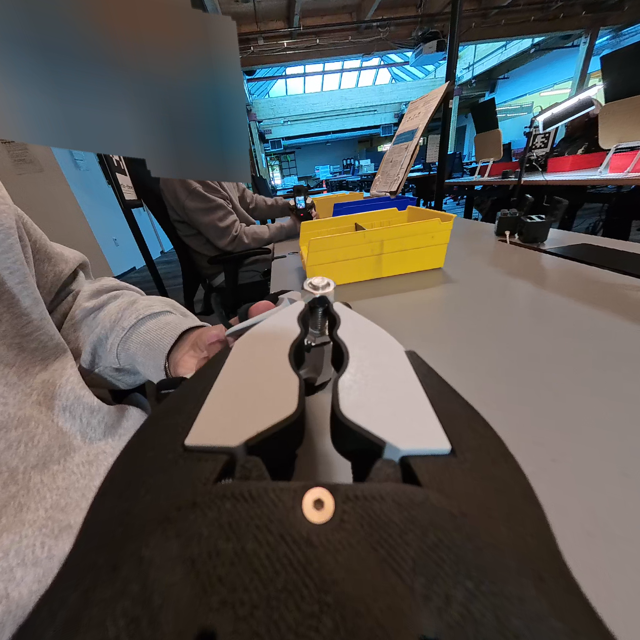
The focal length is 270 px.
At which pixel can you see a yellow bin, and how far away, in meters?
[373,249], 0.510 meters

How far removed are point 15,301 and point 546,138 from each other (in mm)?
3801

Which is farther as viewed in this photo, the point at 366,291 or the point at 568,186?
the point at 568,186

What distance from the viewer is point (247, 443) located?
0.213 ft

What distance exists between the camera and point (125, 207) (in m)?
0.759

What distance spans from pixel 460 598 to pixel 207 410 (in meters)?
0.063

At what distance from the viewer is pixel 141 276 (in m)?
3.783

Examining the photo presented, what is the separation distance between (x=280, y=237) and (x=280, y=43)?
5.618 metres

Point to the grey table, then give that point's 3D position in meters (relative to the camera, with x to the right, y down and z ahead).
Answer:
(484, 346), at (0.196, 0.031, 0.319)

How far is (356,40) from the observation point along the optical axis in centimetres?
470.5

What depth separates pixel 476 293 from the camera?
0.442m

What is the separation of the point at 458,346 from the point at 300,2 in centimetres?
579.1

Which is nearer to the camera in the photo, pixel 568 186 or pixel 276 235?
pixel 276 235

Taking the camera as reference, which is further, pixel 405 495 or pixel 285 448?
pixel 285 448

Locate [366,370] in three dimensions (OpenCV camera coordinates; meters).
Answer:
(0.015, 0.016, 0.088)

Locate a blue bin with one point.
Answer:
(367, 204)

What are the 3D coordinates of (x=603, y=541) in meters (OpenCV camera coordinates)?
(0.160, 0.125, 0.152)

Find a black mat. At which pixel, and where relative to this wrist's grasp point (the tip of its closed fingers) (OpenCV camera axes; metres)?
(595,256), offset (0.527, -0.114, 0.368)

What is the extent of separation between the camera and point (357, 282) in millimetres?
546

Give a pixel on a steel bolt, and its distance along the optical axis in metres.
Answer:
[318, 320], 0.140 metres

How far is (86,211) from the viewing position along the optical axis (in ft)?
10.536

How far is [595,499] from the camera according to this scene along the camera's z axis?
0.555ft
